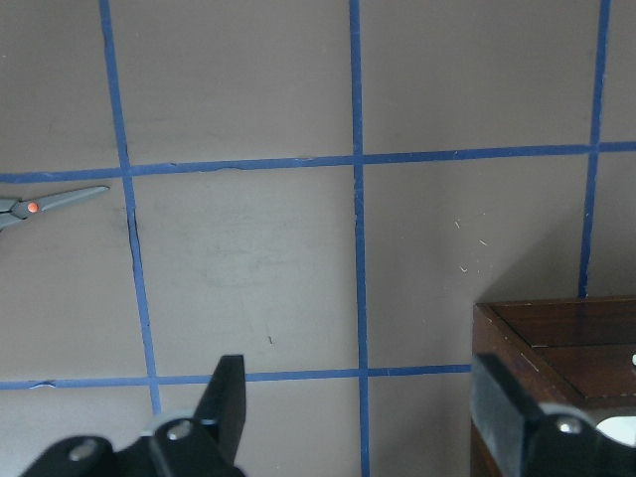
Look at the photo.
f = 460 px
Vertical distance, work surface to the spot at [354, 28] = 0.000 m
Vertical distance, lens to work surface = 0.482 m
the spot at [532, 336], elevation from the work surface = 0.074 m
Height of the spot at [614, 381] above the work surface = 0.154 m
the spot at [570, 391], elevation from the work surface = 0.173 m
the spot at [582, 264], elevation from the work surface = 0.000 m
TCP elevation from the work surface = 0.333 m
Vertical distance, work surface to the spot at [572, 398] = 0.185 m
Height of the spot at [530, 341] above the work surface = 0.084 m
